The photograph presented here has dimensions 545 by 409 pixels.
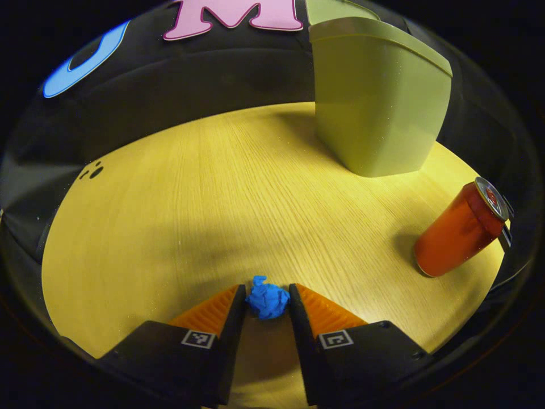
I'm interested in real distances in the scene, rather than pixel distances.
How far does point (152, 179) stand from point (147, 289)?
0.21 m

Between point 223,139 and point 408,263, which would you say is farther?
point 223,139

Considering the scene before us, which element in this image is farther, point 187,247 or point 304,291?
point 187,247

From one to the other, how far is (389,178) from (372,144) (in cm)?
8.1

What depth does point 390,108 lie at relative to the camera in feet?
0.47

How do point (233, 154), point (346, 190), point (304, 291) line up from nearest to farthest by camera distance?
1. point (304, 291)
2. point (346, 190)
3. point (233, 154)

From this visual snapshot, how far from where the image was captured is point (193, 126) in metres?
0.41

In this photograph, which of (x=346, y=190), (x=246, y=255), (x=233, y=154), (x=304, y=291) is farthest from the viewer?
(x=233, y=154)

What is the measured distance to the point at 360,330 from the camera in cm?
6.0

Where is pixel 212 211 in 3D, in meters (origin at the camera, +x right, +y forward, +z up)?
(-0.070, 0.205, -0.009)

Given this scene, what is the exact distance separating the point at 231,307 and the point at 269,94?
555 millimetres

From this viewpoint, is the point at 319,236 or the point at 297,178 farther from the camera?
the point at 297,178

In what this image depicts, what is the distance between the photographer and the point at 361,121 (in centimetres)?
18.3

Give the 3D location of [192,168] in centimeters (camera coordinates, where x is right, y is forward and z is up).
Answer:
(-12.9, 26.9, 6.6)

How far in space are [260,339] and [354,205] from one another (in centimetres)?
18.7

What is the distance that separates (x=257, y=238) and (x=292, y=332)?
0.11m

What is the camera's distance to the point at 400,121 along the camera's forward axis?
15.2cm

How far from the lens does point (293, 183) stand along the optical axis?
0.23m

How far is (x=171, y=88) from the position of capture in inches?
12.22

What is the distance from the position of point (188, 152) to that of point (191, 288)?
0.28 metres

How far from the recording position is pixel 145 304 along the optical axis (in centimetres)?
12.2

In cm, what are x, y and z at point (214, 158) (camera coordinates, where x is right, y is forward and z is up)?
(-9.6, 28.5, 8.8)

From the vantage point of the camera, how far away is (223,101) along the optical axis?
0.41 meters
